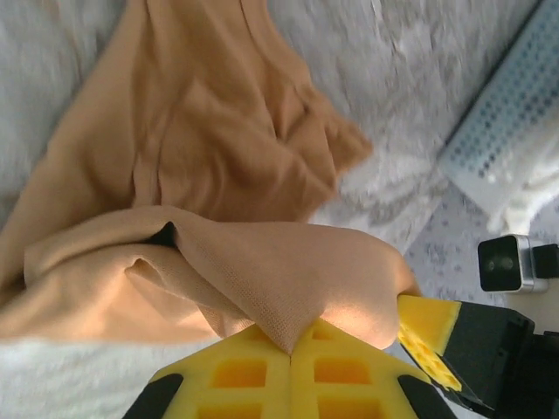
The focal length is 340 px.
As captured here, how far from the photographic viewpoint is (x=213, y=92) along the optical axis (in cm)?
18.2

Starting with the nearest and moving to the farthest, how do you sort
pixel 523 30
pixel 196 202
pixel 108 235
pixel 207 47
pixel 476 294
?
pixel 108 235
pixel 207 47
pixel 196 202
pixel 523 30
pixel 476 294

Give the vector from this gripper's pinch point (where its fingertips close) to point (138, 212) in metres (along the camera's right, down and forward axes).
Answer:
(-0.062, -0.034, 0.050)

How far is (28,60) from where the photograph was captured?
0.13 metres

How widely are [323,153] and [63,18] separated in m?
0.17

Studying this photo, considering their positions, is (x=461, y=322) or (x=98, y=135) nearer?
(x=98, y=135)

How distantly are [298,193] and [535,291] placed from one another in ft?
0.59

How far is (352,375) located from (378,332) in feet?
0.28

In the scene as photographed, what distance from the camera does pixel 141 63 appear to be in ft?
0.50

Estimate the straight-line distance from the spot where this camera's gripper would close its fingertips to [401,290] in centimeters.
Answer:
15.0

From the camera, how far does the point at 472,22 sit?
1.055 ft

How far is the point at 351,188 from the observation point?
0.35 m

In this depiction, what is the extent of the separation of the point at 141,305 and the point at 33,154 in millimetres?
91

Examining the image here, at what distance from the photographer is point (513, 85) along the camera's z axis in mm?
391

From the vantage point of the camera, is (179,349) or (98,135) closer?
(98,135)

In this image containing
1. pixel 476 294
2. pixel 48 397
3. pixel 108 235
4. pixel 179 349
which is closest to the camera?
pixel 108 235

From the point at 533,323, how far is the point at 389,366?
206 mm

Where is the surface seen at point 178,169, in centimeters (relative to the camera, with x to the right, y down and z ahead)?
(-5.7, -2.2, 18.7)

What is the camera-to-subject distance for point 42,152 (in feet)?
0.48

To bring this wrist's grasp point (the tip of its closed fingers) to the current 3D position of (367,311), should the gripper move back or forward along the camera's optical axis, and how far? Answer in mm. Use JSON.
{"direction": "forward", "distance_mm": 45}

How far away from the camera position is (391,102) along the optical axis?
1.011 ft

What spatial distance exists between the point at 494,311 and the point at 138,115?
231 mm

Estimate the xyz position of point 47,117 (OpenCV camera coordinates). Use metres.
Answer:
(-0.098, -0.038, 0.140)

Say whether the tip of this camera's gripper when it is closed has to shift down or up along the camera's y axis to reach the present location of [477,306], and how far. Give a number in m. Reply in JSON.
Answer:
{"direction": "down", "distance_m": 0.024}

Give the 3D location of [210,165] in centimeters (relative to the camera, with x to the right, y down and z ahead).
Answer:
(-4.2, -2.6, 19.8)

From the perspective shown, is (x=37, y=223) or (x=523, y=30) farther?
(x=523, y=30)

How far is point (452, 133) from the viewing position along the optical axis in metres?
0.45
